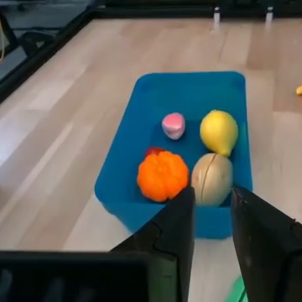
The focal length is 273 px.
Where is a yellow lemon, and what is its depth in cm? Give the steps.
Position in the image: (219, 132)
Edges: (201, 124), (237, 139)
Size in pixels = sqrt((237 - 201)**2 + (139 - 124)**2) = 39 px
True size ~ 4.3 cm
Depth = focal length * true size / size in pixels = 273 * 4.3 / 39 = 30.1 cm
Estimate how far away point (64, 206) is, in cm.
29.0
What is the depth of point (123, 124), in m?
0.279
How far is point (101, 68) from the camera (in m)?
0.492
